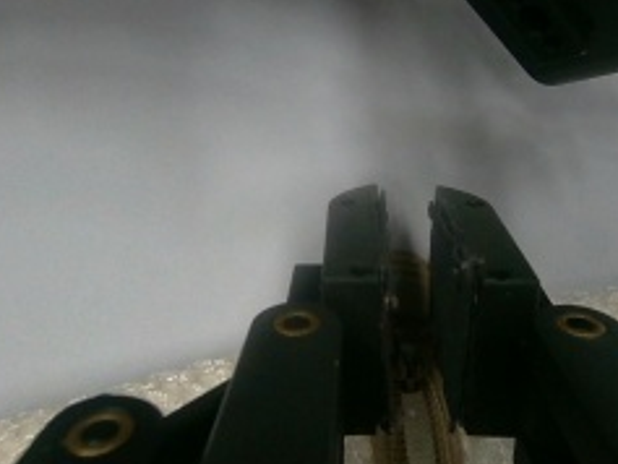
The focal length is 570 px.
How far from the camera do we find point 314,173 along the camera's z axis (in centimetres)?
12.1

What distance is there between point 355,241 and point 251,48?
69 mm

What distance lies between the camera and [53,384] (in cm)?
11.3

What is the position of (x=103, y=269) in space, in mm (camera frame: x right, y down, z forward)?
(-42, 8, 119)

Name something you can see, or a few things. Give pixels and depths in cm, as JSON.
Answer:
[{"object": "narrow brownish strip", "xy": [444, 447], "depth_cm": 9.1}]

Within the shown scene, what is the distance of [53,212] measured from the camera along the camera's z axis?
0.403 ft

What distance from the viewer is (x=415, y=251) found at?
103 millimetres

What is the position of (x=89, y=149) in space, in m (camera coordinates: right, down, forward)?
(-0.047, -0.018, 0.126)

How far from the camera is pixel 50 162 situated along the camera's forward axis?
0.413 ft

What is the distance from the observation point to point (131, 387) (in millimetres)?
109

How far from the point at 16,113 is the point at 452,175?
0.097m

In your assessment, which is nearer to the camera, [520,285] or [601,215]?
[520,285]

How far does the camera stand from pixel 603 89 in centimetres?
12.2

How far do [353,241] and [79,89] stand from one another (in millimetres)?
83

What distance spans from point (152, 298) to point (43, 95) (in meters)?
0.054

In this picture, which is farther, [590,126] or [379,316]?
[590,126]

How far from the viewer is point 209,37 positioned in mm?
132
